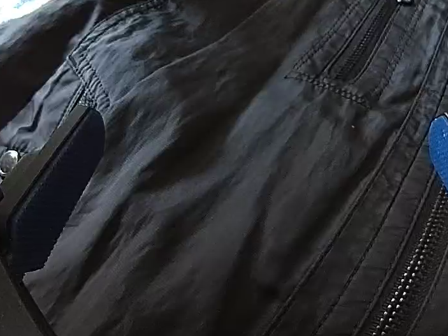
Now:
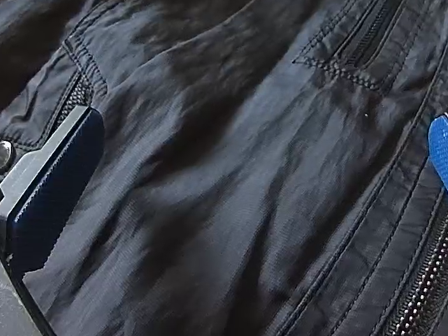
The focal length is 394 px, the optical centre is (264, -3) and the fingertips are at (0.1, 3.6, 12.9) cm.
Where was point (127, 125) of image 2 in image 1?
[128, 135]
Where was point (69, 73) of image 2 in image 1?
[73, 86]
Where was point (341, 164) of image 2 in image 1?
[328, 172]
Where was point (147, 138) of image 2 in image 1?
[146, 147]
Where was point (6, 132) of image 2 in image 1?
[12, 142]
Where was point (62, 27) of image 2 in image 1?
[66, 44]
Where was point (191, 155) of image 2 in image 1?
[188, 162]
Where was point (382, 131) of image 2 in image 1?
[367, 141]
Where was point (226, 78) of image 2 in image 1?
[221, 91]
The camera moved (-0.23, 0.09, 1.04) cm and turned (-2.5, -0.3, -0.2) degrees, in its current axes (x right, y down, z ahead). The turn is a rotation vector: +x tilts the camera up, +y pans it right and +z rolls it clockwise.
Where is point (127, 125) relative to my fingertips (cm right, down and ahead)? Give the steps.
In image 1: (128, 135)
Lens distortion: too large to triangulate
Estimated depth ~ 13.1 cm
Right of the camera ~ -5.0 cm
Down from the camera ~ 4.6 cm
Offset = (right, down, depth) - fingertips = (-5.0, 4.6, 13.1) - (0.1, 3.6, 12.9) = (-5.1, 1.0, 0.2) cm
Is that point where the fingertips would close? no
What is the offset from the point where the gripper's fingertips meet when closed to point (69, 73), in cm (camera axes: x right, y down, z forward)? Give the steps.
In image 1: (73, 86)
Lens distortion: too large to triangulate
Estimated depth ~ 15.6 cm
Right of the camera ~ -8.6 cm
Down from the camera ~ 3.3 cm
Offset = (right, down, depth) - fingertips = (-8.6, 3.3, 15.6) - (0.1, 3.6, 12.9) = (-8.7, -0.3, 2.7) cm
Is that point where the fingertips would close? no
